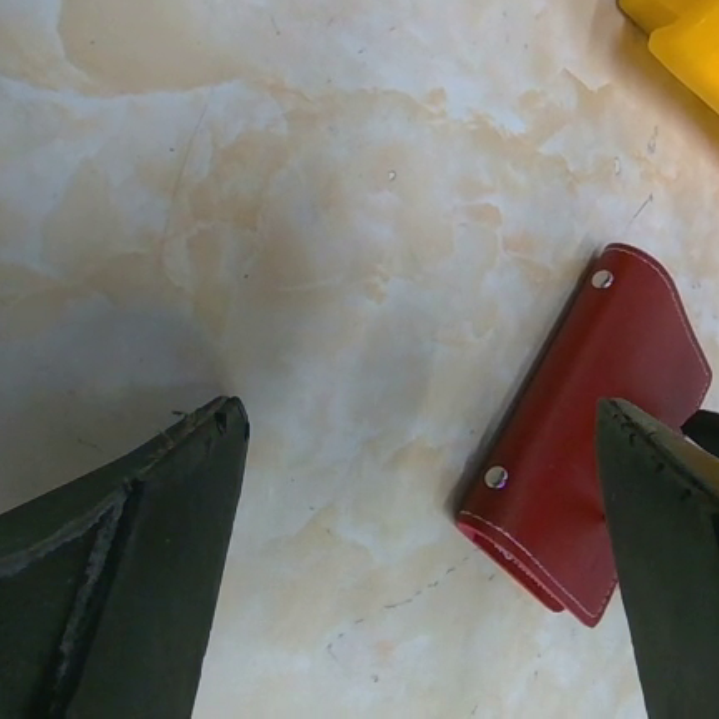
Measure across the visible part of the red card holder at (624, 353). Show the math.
Actual size ≈ 11.2 cm
Edges: (519, 581), (665, 270)
Size in the image = √((665 - 519)² + (581 - 270)²) = 344 px
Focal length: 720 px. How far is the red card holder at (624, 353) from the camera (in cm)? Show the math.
Distance from the camera = focal length × actual size / size in the image = 720 × 11.2 / 344 = 23.4 cm
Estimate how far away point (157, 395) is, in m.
0.144
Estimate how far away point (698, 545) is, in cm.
9.4
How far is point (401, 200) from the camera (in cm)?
18.2
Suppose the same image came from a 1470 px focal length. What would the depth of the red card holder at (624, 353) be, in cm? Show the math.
Distance from the camera = focal length × actual size / size in the image = 1470 × 11.2 / 344 = 47.9 cm
